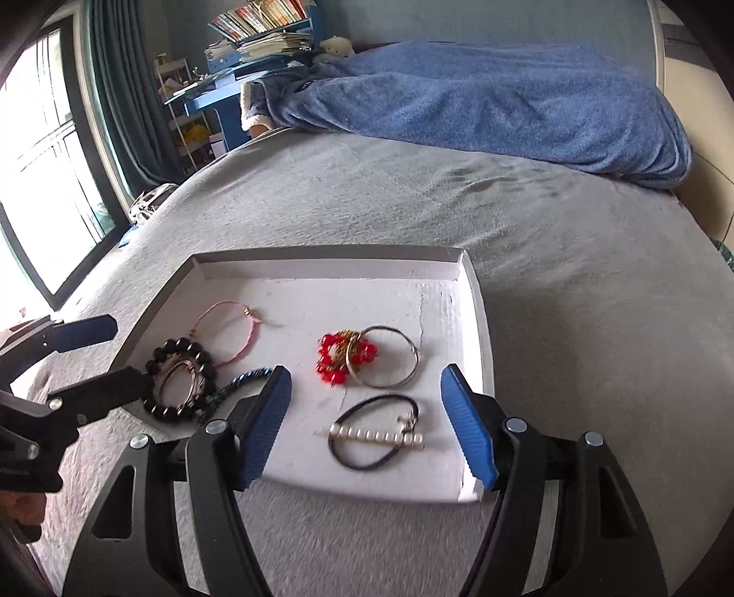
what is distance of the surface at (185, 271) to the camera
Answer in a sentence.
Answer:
In camera coordinates, the surface at (185, 271) has a depth of 27.2 centimeters.
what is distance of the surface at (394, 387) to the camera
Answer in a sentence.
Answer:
In camera coordinates, the surface at (394, 387) has a depth of 18.4 centimeters.
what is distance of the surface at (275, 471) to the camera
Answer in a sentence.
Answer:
In camera coordinates, the surface at (275, 471) has a depth of 14.9 centimeters.
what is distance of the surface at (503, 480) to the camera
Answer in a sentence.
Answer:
In camera coordinates, the surface at (503, 480) has a depth of 5.8 centimeters.
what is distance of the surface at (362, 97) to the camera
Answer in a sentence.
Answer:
In camera coordinates, the surface at (362, 97) has a depth of 65.5 centimeters.
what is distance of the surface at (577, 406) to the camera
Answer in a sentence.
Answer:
In camera coordinates, the surface at (577, 406) has a depth of 15.0 centimeters.
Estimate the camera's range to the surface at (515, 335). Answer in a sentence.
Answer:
Relative to the camera, the surface at (515, 335) sits at a depth of 20.3 centimeters.
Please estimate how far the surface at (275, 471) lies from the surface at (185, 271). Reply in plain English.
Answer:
Straight-line distance, the surface at (275, 471) to the surface at (185, 271): 23.7 centimeters.
